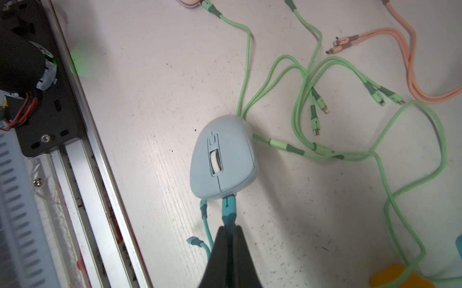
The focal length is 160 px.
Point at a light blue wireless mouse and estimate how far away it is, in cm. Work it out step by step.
Location: (223, 162)
Edges: (191, 162), (254, 151)
Size in pixels = sqrt((254 - 191)**2 + (162 - 151)**2) = 64 px
Actual size ~ 5.3 cm
Distance = focal length * actual size / size in pixels = 160 * 5.3 / 64 = 13.2 cm
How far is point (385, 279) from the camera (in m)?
0.191
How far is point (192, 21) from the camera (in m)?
0.236
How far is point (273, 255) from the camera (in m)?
0.200
